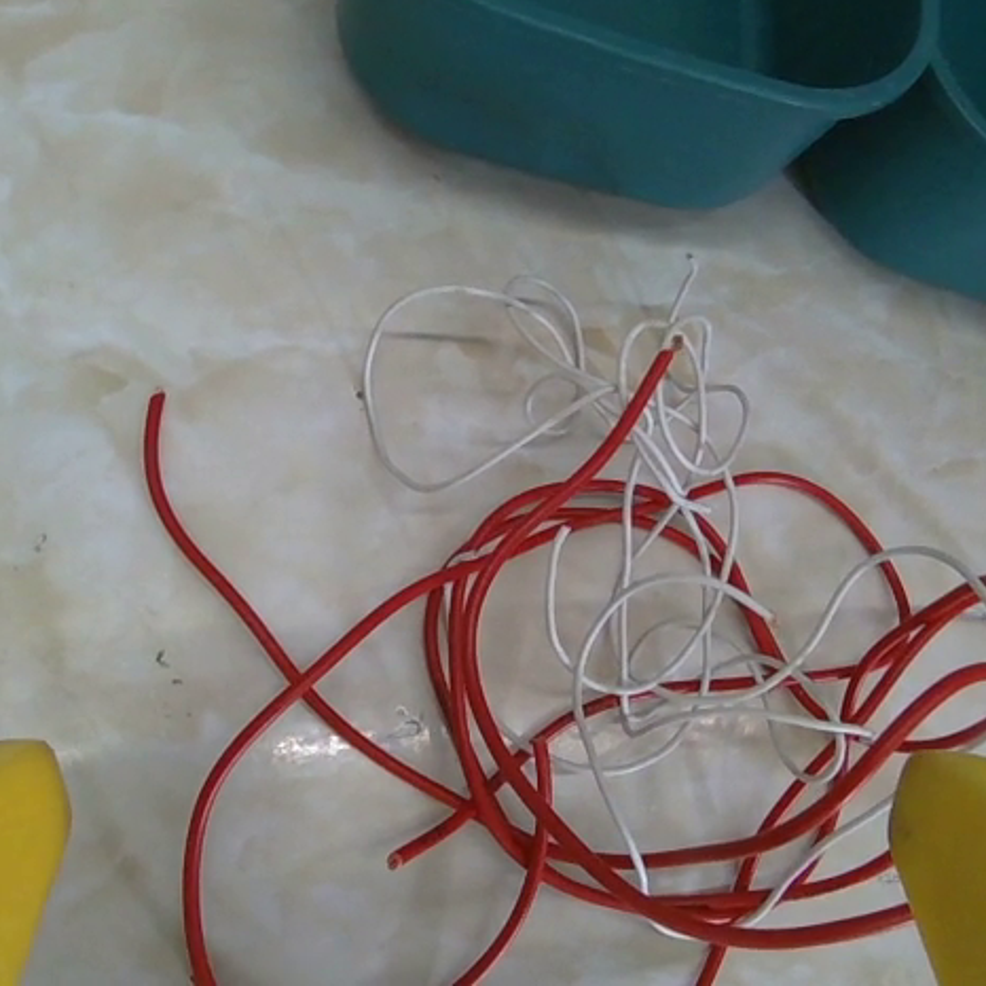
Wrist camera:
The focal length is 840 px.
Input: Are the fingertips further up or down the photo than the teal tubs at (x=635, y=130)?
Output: down
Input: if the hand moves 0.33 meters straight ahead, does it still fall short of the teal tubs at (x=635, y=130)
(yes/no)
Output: no
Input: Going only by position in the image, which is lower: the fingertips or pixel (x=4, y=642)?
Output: the fingertips
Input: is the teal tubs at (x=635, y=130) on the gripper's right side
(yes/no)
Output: yes
